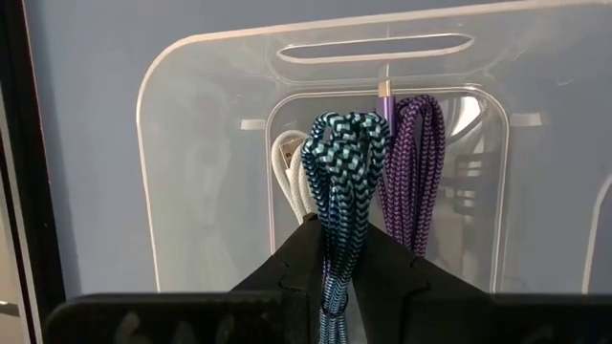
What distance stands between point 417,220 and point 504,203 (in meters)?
0.047

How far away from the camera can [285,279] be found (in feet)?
0.204

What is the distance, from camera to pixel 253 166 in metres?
0.178

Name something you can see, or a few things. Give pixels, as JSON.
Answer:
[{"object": "teal cable", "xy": [339, 191]}, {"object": "white cable", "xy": [289, 172]}, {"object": "purple cable", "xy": [415, 167]}]

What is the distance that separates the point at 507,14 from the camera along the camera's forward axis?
0.444ft

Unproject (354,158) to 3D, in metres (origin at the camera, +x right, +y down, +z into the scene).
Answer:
(0.013, -0.005, 0.086)

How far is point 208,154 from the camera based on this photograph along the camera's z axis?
0.601ft

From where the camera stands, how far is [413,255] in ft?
0.246

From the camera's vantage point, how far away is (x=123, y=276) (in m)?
0.216

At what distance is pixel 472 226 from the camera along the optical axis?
154 millimetres

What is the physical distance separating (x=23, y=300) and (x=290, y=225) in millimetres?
207

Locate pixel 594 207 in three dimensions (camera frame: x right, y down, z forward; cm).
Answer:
(13.1, 1.5, 14.0)

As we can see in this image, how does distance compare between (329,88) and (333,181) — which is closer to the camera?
(333,181)

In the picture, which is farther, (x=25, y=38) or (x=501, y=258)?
(x=25, y=38)

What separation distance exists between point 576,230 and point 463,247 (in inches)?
1.96

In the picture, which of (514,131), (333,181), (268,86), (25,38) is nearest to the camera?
(333,181)

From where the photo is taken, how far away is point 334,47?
0.155 meters

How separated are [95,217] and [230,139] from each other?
0.120 m
